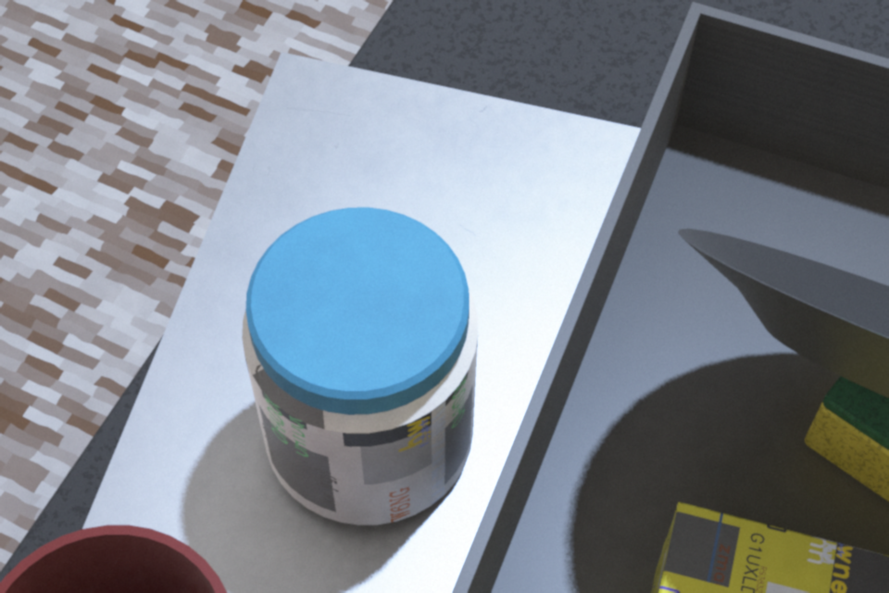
Is it the spot at x=571, y=220 or the jar near x=363, y=363 that's closer to the camera? jar near x=363, y=363
Which is closest to the camera between the spot at x=331, y=51 and the spot at x=641, y=590? spot at x=641, y=590
In terms of distance from the camera, does the spot at x=441, y=336 exceed the spot at x=345, y=195? no
